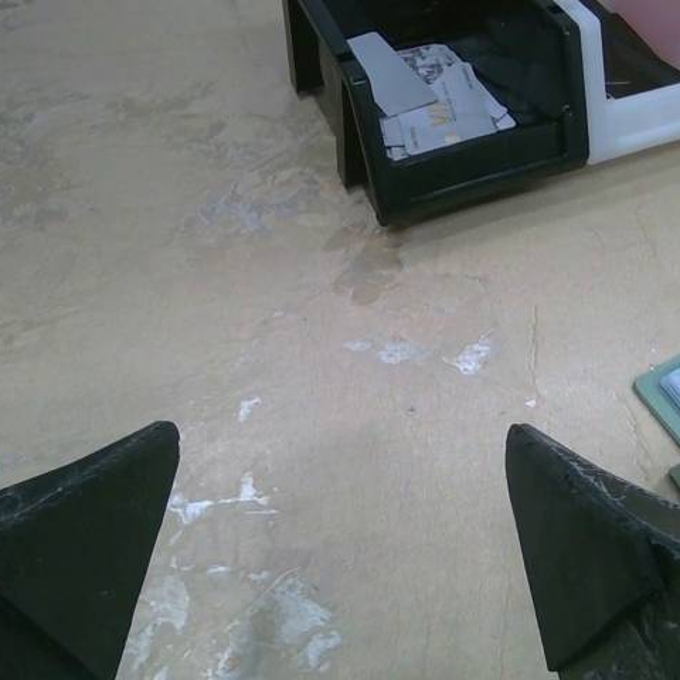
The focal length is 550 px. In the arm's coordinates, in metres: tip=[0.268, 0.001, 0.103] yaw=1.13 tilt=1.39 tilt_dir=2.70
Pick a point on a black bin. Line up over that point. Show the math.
Black bin: pixel (527, 36)
Going straight down, the gripper lands at: (355, 522)
Offset right in the picture: about 0.095 m
Offset up in the picture: about 0.245 m
Picture right, in the arm's axes = (cos(yaw), sin(yaw)) = (cos(1.13), sin(1.13)) = (0.427, 0.904)
Picture up, in the arm's axes = (-sin(yaw), cos(yaw)) = (-0.904, 0.427)
Move = offset right * picture right + offset up * picture up = 0.095 * (0.427, 0.904) + 0.245 * (-0.904, 0.427) = (-0.181, 0.190) m
Target = tip + move = (0.268, 0.001) + (-0.181, 0.190) = (0.087, 0.191) m
Length of the move = sqrt((-0.181)^2 + 0.190^2) = 0.262 m
Lined up before moving (within 0.02 m)? 0.262 >= 0.02, so no
